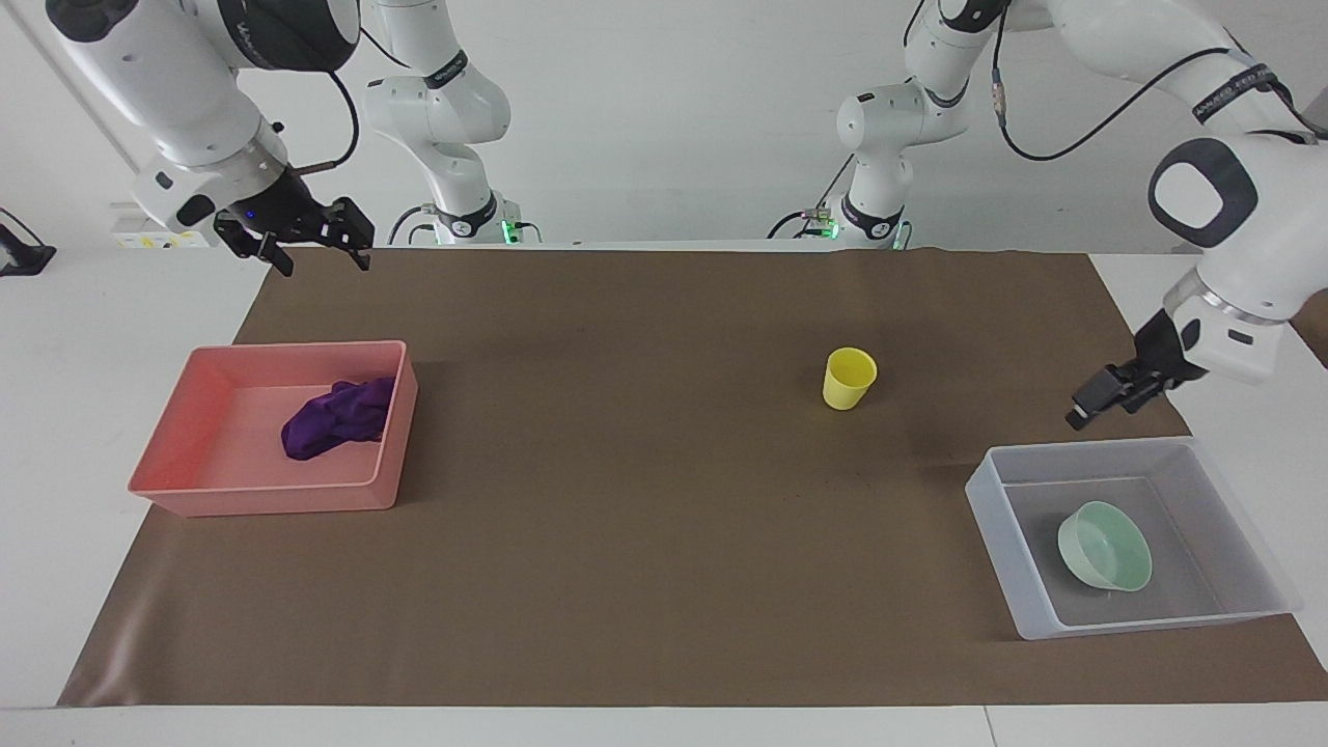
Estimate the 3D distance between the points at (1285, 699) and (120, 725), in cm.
143.1
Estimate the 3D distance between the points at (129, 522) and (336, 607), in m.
0.34
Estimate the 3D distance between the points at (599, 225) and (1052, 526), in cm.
147.1
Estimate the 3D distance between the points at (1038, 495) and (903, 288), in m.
0.43
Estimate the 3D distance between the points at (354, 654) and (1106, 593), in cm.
99.8
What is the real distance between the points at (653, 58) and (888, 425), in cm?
108.1
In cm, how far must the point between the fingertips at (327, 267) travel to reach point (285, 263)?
4.3
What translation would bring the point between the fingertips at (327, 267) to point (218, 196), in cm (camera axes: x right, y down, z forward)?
0.4, -3.1, -19.0
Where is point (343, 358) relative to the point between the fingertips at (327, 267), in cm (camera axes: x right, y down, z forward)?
-9.7, 10.3, 23.2
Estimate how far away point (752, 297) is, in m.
1.18
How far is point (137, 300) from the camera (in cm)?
114.2
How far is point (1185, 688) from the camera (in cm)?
81.0
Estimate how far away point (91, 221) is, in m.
1.86
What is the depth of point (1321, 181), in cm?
51.6
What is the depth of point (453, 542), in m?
0.90
